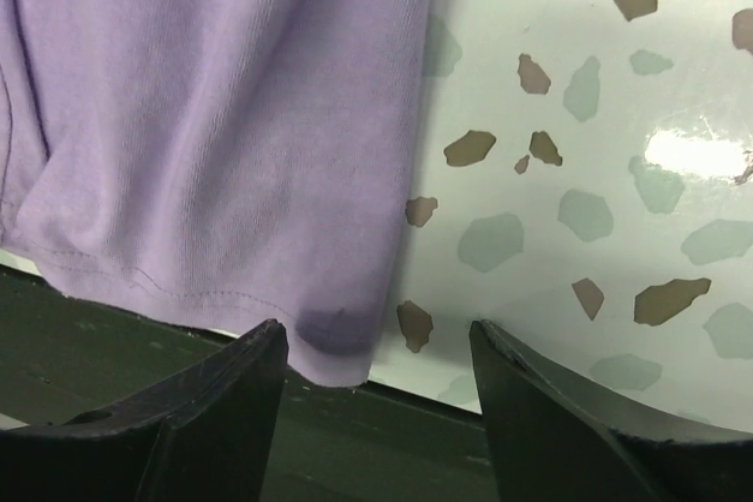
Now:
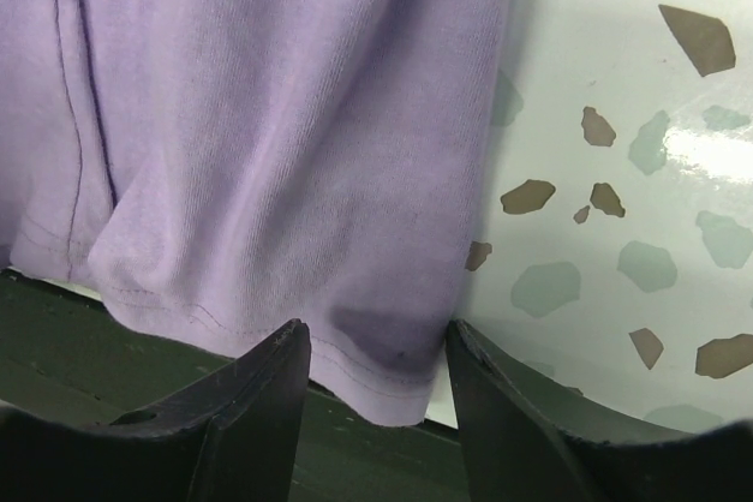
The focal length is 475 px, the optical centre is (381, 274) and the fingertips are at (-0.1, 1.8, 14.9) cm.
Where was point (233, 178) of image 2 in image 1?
[168, 130]
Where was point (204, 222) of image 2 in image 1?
[139, 177]
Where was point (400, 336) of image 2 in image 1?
[340, 292]
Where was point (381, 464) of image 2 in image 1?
[339, 432]
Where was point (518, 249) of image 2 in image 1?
[462, 202]
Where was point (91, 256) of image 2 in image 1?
[21, 214]
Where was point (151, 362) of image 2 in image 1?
[103, 339]
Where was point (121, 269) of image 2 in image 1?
[54, 229]
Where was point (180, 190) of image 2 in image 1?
[113, 142]
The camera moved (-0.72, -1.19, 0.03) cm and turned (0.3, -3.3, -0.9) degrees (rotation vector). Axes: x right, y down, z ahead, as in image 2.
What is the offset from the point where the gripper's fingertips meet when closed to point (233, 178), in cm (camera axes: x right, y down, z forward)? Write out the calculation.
Match in image 1: (168, 130)
Lens distortion: small
Corrected for the turn = (168, 130) rotated by (-0.3, 3.3, 0.9) degrees = (203, 133)
Parallax in y = 133 - 178 = -45 px
Pixels from centre = 133 - 274 = -141 px
Depth = (focal length * move down - pixels from centre * move ahead) / parallax = (475 * (-1.19) - (-141) * 0.03) / (-45) = (-565.25 - (-4.23)) / (-45) = -561.02 / (-45) = 12.5 cm
Right of the camera = (x - centre x) * depth / focal length = (233 - 381) * 12.5 / 475 = -3.9 cm
Down from the camera = (y - centre y) * depth / focal length = (178 - 274) * 12.5 / 475 = -2.5 cm
Offset = (right, down, depth) - fingertips = (-3.9, -2.5, 12.5) - (-0.1, 1.8, 14.9) = (-3.8, -4.3, -2.4) cm
Between the fingers? no
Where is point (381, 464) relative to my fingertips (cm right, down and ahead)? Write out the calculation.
Match in image 1: (339, 432)
Lens distortion: small
Corrected for the turn = (339, 432) rotated by (-0.3, 3.3, 0.9) degrees = (364, 434)
Parallax in y = 434 - 464 = -30 px
Pixels from centre = 434 - 274 = 160 px
Depth = (focal length * move down - pixels from centre * move ahead) / parallax = (475 * (-1.19) - 160 * 0.03) / (-30) = (-565.25 - 4.8) / (-30) = -570.05 / (-30) = 19.0 cm
Right of the camera = (x - centre x) * depth / focal length = (381 - 381) * 19.0 / 475 = 0.0 cm
Down from the camera = (y - centre y) * depth / focal length = (464 - 274) * 19.0 / 475 = 7.6 cm
Offset = (right, down, depth) - fingertips = (0.0, 7.6, 19.0) - (-0.1, 1.8, 14.9) = (0.1, 5.8, 4.1) cm
Between the fingers? no
